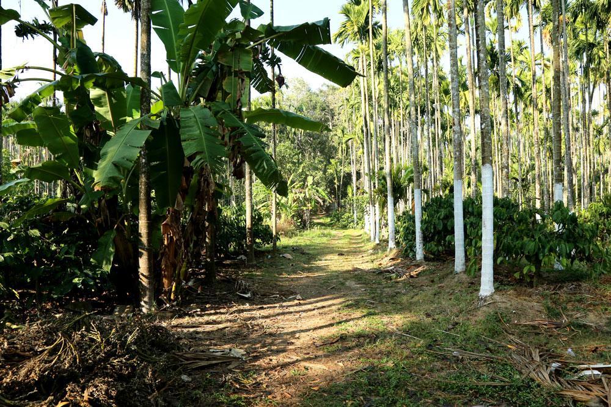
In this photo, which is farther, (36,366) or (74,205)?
(74,205)

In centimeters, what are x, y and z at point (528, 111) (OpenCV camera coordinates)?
(1815, -747, 3203)

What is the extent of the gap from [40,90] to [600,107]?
38.4 meters

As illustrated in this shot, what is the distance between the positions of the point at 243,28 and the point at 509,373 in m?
6.76

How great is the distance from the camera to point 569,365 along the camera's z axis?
4492 mm

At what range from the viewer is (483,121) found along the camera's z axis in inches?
294

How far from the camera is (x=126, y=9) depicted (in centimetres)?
1833

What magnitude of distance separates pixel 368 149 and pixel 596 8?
11319 mm

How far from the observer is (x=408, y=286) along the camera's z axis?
31.4 ft

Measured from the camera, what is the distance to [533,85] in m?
15.9

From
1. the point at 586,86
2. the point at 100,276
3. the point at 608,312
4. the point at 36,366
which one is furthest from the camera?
the point at 586,86

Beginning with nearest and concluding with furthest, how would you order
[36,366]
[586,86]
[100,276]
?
[36,366] < [100,276] < [586,86]

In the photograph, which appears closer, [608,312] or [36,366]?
[36,366]

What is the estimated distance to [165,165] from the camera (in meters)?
6.17

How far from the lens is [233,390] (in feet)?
14.3

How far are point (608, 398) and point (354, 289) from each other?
6226mm

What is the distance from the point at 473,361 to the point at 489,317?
4.92 feet

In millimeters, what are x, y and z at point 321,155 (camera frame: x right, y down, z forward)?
(1928, -5972, 48625)

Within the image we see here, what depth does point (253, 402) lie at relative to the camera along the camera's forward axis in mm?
4141

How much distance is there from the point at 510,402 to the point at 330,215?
3796 cm

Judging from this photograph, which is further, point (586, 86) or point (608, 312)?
point (586, 86)

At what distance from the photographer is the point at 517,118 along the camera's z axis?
2548cm

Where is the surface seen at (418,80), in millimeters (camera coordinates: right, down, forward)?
(6534, -7115, 22656)
